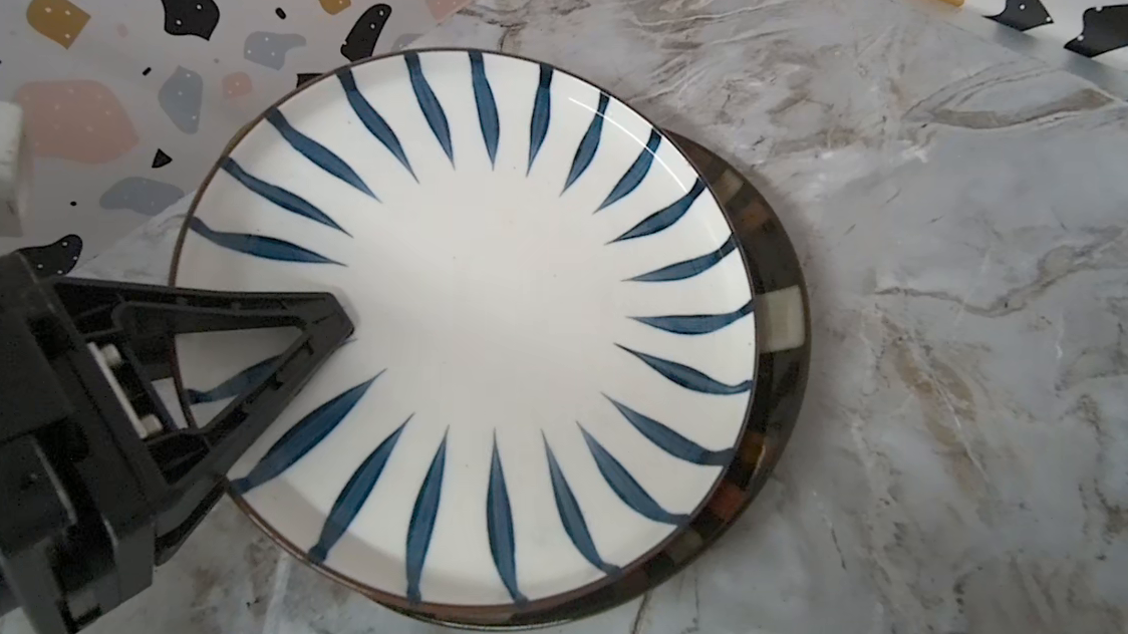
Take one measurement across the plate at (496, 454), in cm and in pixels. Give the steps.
Real size ≈ 20.1 cm
Edge pixels: (336, 73), (609, 600)
Size in the image = √((609 − 336)² + (600 − 73)²) = 594 px
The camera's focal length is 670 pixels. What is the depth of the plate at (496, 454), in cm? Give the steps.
Distance = focal length × real size / size in the image = 670 × 20.1 / 594 = 22.7 cm
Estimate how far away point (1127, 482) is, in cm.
23.4
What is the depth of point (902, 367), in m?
0.27
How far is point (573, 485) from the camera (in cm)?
23.1
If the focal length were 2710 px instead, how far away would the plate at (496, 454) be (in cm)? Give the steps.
Distance = focal length × real size / size in the image = 2710 × 20.1 / 594 = 91.7 cm
